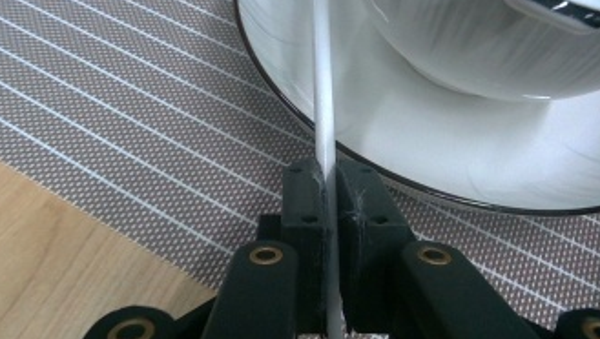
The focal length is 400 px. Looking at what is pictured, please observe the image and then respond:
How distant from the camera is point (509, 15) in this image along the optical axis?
0.094 metres

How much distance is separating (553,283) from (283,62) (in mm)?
121

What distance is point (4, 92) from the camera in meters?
0.152

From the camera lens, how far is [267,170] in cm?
14.5

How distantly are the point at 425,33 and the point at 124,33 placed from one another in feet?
0.416

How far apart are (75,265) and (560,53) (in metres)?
0.150

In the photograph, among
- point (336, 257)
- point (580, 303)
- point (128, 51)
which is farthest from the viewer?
point (128, 51)

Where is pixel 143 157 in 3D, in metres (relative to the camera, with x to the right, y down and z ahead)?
(-0.057, -0.004, 0.143)

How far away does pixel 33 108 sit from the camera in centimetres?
15.0

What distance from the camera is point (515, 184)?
0.137 metres

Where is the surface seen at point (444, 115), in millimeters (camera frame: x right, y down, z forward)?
(55, -20, 153)

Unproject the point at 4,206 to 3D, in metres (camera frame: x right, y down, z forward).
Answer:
(-0.100, 0.013, 0.130)

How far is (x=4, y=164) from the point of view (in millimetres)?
138

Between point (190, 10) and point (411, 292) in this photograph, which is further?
point (190, 10)

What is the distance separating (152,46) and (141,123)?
3.9cm

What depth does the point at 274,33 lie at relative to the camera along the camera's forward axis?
151 millimetres

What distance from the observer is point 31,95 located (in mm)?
152

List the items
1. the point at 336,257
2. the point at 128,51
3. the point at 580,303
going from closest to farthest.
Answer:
1. the point at 336,257
2. the point at 580,303
3. the point at 128,51

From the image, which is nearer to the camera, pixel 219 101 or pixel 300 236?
pixel 300 236

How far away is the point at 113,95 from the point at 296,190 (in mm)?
102

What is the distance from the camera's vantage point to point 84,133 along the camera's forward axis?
0.146m

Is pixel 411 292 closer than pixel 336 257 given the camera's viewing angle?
Yes

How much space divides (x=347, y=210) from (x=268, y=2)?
103 mm
